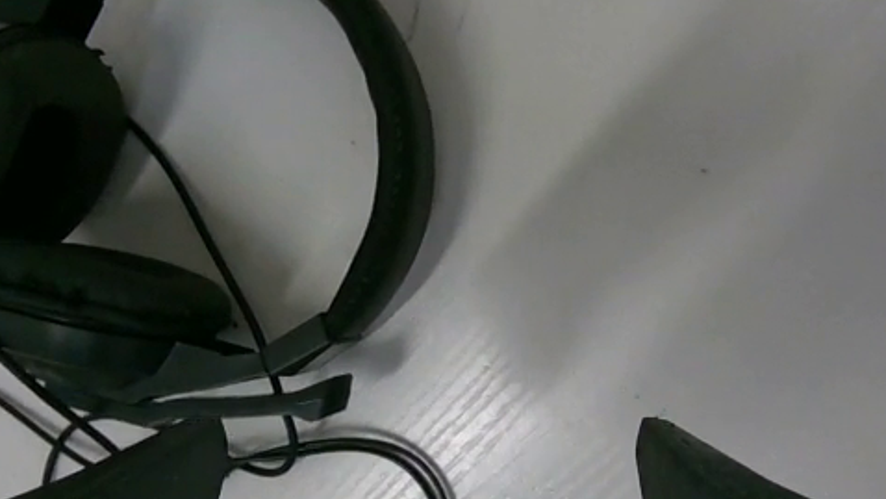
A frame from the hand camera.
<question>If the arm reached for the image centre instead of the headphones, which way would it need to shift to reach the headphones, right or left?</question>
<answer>left</answer>
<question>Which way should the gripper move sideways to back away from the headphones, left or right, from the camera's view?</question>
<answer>right</answer>
